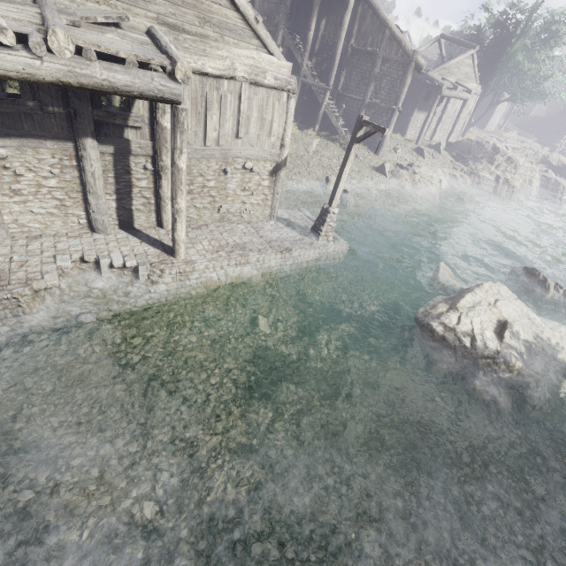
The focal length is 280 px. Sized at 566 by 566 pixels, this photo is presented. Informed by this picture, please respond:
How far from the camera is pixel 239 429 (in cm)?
692

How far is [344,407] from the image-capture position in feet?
25.7

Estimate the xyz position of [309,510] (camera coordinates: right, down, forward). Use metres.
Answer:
(0.54, 4.76, 5.91)

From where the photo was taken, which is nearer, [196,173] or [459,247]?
[196,173]

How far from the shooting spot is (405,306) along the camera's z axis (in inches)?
475

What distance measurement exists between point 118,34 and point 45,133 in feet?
10.5

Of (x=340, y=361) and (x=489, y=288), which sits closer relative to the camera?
(x=340, y=361)

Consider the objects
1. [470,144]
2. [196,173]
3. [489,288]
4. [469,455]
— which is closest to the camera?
[469,455]

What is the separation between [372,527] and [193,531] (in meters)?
3.57

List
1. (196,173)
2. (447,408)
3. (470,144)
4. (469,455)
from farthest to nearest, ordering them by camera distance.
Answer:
(470,144)
(196,173)
(447,408)
(469,455)

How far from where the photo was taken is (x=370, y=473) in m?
6.68

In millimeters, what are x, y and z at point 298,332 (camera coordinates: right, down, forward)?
(533, 1691, 9750)

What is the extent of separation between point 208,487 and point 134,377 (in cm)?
330

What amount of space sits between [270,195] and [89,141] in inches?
271

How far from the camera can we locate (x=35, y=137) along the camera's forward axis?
24.6 feet

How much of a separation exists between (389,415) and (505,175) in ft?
98.3

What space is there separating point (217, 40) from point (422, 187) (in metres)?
18.8

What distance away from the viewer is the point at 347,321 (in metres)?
10.6

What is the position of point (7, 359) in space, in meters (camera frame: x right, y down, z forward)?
(-6.90, 1.92, 7.09)

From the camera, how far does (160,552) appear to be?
5.04 meters

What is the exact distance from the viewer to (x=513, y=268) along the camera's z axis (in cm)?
1494

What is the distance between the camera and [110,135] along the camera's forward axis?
8352mm

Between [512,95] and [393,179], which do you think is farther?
[512,95]
